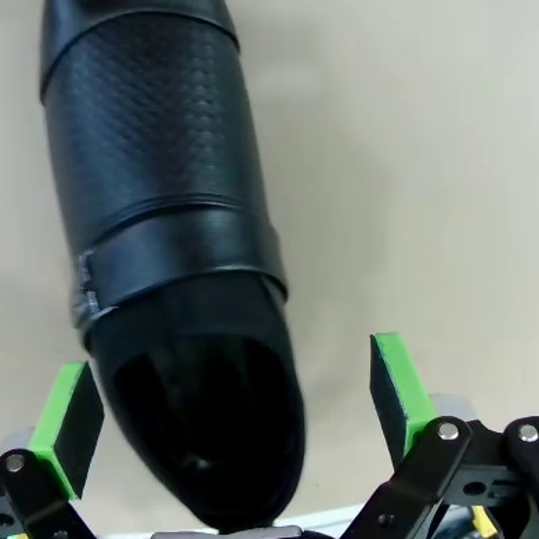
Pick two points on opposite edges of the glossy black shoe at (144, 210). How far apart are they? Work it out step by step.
Real size ≈ 7.2 cm
Edge pixels: (65, 223), (263, 193)
Size in pixels = √((263 - 65)² + (223 - 193)²) = 200 px
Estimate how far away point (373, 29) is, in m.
0.221
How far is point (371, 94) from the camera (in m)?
0.229
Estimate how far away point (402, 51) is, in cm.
22.5
